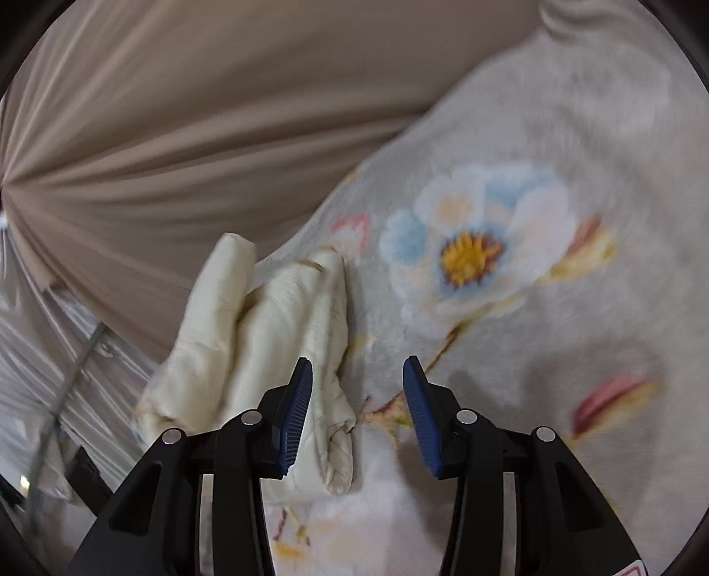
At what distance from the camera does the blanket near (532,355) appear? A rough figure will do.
5 in.
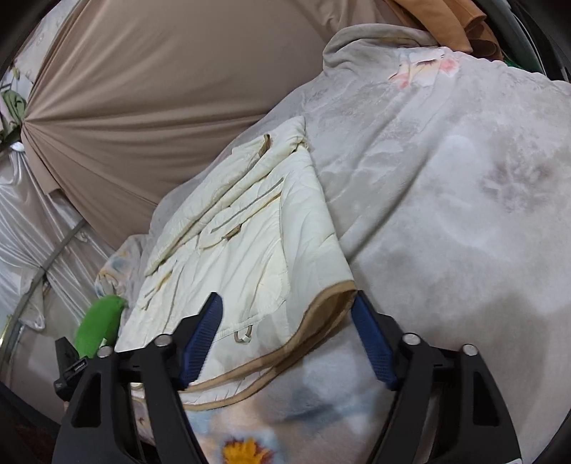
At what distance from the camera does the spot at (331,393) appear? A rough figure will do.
4 in.
